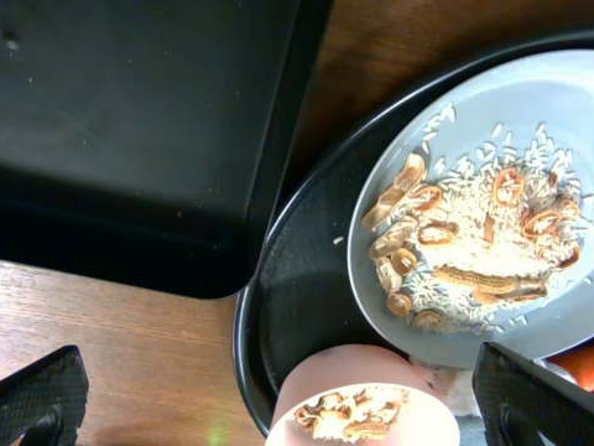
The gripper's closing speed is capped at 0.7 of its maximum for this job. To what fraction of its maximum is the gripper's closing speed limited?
It is limited to 0.7 of its maximum closing speed.
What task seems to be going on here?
Sorting or moving peanuts and rice between containers
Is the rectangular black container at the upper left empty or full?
Practically empty
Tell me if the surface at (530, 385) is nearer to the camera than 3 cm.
No.
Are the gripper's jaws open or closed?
The gripper is open, with its two black fingers wide apart.
